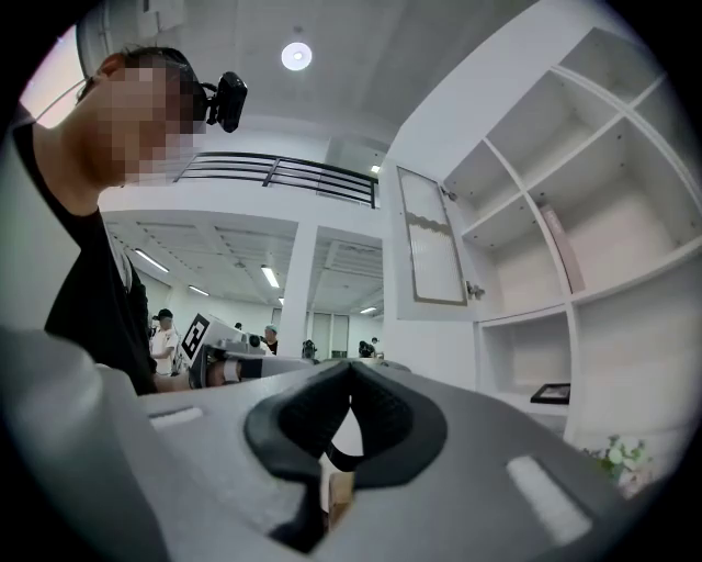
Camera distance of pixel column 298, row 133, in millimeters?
2736
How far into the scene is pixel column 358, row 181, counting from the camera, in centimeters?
249.0
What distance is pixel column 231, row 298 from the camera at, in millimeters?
5529
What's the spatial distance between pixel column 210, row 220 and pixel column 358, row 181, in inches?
88.0
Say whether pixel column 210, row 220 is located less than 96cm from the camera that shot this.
Nope
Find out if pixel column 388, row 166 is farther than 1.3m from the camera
Nope
